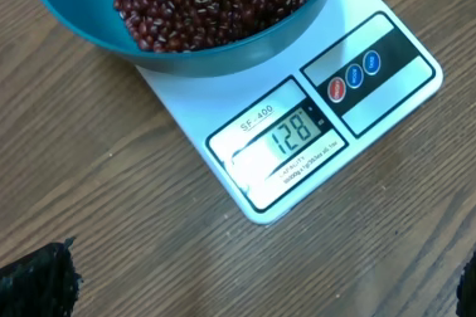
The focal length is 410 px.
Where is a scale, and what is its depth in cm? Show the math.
Position in the image: (278, 121)
Edge pixels: (199, 152), (388, 8)
Size in pixels = √((388 − 199)² + (152 − 8)²) = 238 px
True size ≈ 15.2 cm
Distance = focal length × true size ÷ size in pixels = 410 × 15.2 ÷ 238 = 26.2 cm
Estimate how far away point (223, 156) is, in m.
0.244
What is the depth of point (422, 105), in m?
0.263
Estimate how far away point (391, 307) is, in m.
0.230
